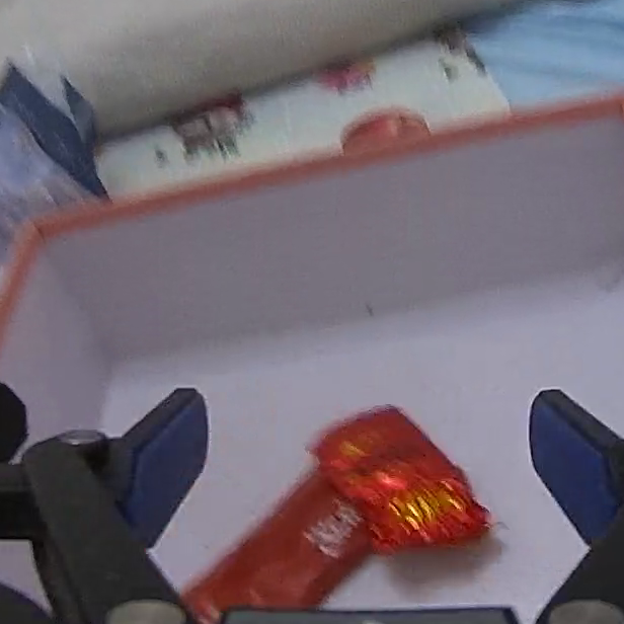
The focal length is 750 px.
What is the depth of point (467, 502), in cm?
31.1
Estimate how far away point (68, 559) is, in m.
0.064
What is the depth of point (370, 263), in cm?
41.9
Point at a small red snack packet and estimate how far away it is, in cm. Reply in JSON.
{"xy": [415, 500], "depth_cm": 31.6}
